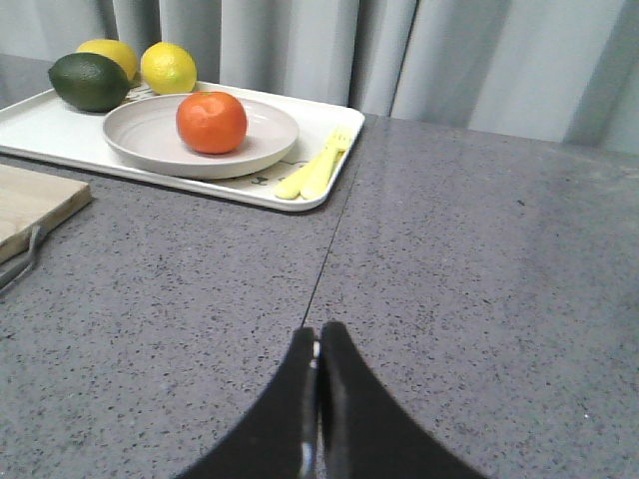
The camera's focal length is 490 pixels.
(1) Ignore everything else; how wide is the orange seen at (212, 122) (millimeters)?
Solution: I'd say 68 mm.
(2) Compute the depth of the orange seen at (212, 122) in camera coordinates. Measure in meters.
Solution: I'd estimate 0.476 m.
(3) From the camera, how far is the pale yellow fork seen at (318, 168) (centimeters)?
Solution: I'd say 48.1 cm.
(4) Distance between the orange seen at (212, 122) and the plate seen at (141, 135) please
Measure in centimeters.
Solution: 10.7 cm or so.
